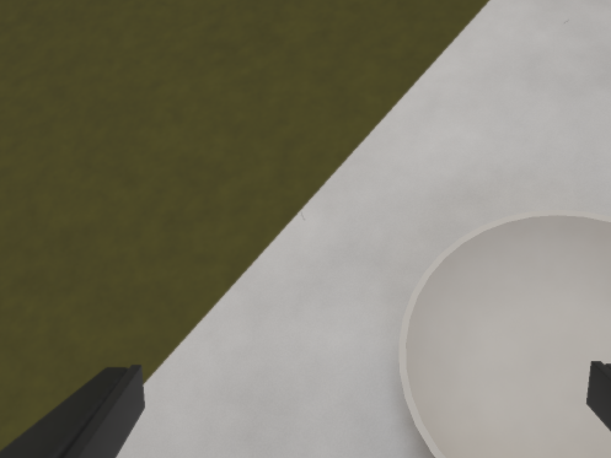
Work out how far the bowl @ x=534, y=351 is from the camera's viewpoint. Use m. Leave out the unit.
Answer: 0.248
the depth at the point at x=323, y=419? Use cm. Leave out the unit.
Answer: 26.1
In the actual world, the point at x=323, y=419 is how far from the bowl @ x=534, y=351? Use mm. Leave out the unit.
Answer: 101
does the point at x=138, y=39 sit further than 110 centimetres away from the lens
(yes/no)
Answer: Yes
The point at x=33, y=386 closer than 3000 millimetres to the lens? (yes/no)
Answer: Yes
